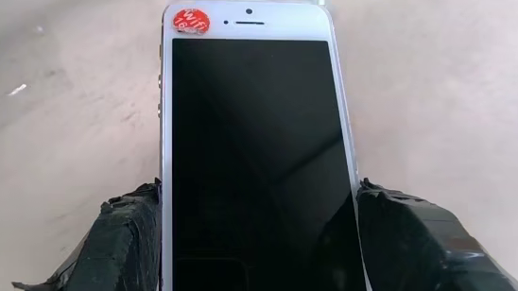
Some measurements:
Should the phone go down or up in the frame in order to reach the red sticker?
Up.
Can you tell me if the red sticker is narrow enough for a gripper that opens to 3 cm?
Yes.
